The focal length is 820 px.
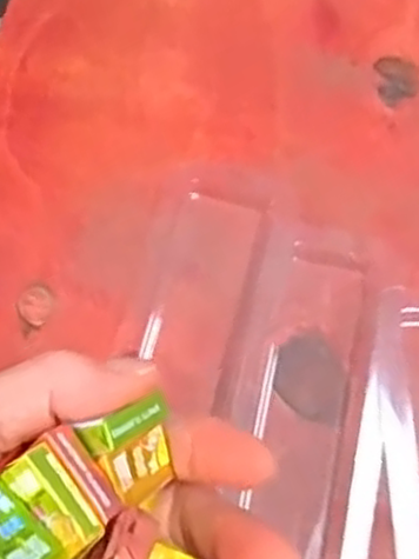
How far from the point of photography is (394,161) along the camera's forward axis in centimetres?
30.2

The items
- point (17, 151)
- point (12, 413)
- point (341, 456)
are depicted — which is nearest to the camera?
point (12, 413)

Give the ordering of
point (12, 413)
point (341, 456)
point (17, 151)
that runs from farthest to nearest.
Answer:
1. point (17, 151)
2. point (341, 456)
3. point (12, 413)

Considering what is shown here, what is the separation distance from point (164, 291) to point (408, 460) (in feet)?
0.314

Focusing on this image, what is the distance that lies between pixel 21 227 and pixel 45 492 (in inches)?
4.88

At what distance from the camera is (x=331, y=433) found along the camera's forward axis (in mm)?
270

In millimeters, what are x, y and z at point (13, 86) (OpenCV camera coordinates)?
(-74, -73, 302)

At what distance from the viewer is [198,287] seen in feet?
0.926

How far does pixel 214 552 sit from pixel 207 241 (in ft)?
0.380

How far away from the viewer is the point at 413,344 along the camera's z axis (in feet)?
0.929

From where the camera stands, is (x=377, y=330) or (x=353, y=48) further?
(x=353, y=48)

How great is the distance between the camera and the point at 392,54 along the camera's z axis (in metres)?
0.316

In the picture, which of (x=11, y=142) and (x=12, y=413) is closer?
(x=12, y=413)

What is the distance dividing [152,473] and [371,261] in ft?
0.391

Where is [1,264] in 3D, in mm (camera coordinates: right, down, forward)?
(-73, -5, 283)

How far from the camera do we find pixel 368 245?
0.959 feet

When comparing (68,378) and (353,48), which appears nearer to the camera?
(68,378)

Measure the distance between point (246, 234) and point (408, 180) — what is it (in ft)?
0.205

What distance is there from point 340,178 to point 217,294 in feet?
0.206

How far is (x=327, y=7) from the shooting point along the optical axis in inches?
12.70

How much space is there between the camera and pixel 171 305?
0.280m

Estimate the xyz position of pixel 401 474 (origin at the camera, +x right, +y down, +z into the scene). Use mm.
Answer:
(60, 61, 270)

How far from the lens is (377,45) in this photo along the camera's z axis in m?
0.318
